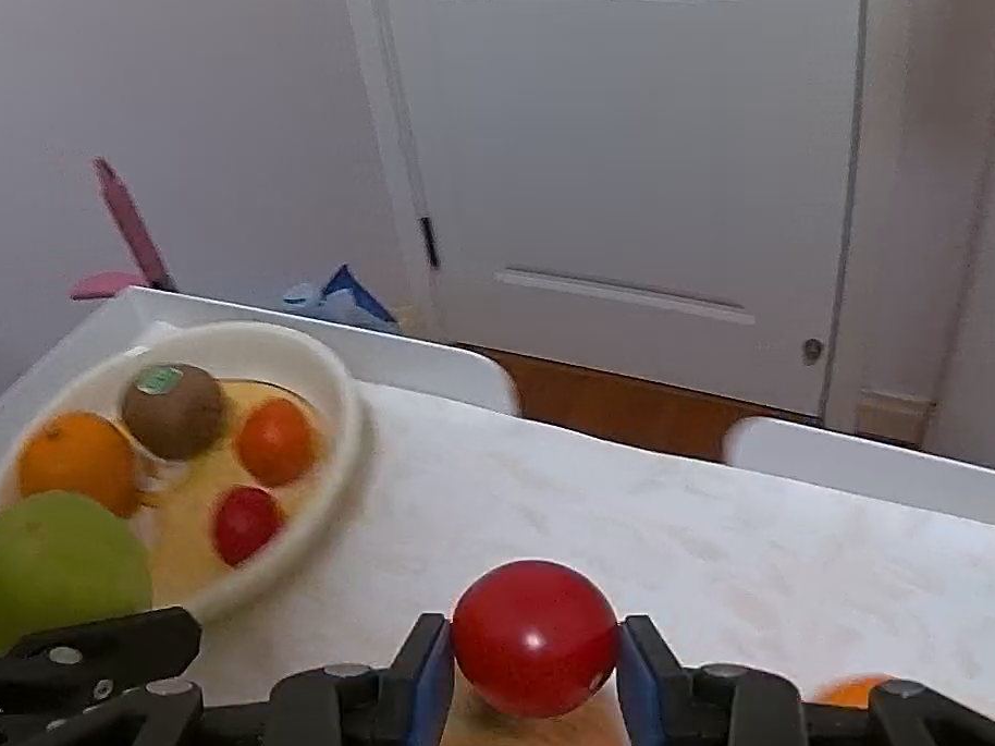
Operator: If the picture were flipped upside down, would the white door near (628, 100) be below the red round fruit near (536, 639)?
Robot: yes
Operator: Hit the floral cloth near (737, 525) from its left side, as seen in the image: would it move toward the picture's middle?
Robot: no
